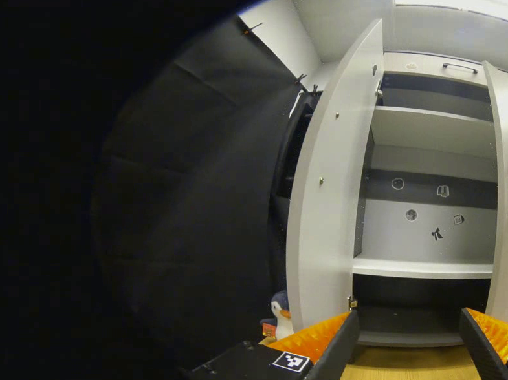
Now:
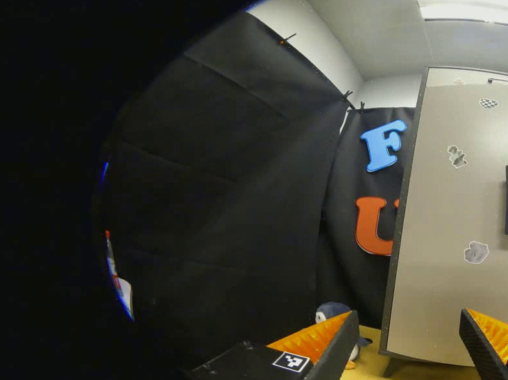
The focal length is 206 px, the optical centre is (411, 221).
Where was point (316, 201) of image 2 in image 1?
[264, 188]
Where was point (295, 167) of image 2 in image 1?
[244, 154]
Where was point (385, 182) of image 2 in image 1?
hidden
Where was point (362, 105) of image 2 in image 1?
[314, 88]
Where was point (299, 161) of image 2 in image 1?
[247, 148]
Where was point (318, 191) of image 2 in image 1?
[265, 177]
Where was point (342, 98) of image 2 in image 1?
[294, 82]
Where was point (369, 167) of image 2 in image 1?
hidden
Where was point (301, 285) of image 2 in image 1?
[255, 275]
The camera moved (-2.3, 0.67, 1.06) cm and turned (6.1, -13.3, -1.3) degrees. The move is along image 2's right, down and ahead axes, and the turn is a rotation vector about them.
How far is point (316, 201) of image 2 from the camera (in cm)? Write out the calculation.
In image 1: (264, 188)
Lens distortion: too large to triangulate
Estimated depth ≈ 82.9 cm
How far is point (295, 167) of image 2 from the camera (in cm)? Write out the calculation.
In image 1: (244, 154)
Lens distortion: too large to triangulate
Estimated depth ≈ 68.5 cm
